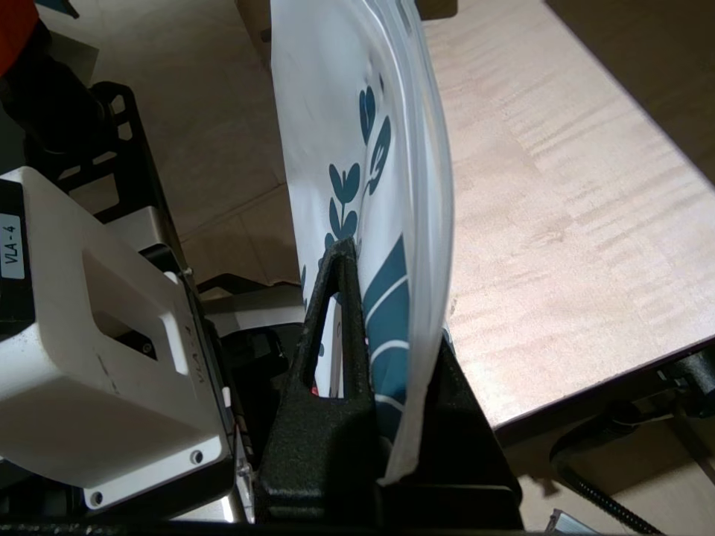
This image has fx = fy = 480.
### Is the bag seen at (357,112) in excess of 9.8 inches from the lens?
no

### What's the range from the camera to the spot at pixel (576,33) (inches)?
13.8 inches

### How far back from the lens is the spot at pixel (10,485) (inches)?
14.9 inches

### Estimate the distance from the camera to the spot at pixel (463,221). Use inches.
12.2 inches

